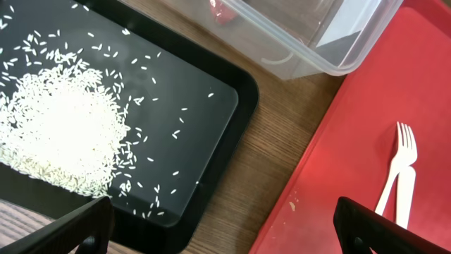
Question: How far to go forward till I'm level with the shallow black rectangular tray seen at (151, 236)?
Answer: About 8.3cm along the axis.

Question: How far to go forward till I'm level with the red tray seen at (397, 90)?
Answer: About 20.4cm along the axis.

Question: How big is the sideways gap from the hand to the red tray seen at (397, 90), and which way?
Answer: 21.4cm to the right or so.

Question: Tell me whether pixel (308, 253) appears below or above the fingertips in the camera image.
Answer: In the camera image, pixel (308, 253) is below the fingertips.

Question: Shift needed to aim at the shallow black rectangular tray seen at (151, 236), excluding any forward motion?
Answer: Needs 7.3cm to the left and 12.2cm down to point at the shallow black rectangular tray seen at (151, 236).

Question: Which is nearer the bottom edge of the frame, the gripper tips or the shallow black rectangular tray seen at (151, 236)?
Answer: The shallow black rectangular tray seen at (151, 236) is nearer the bottom of the frame than the gripper tips.

